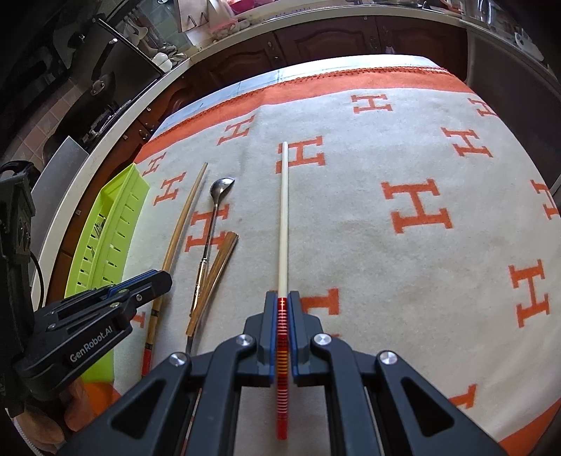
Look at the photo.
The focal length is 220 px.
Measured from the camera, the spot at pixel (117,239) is 21cm away.
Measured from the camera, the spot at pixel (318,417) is 9cm away.
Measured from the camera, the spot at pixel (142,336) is 16cm away.
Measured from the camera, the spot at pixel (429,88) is 18cm away.
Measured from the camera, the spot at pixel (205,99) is 40cm away.
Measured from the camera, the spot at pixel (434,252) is 11cm away.
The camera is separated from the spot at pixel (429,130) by 15cm.
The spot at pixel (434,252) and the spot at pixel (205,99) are 53cm apart.
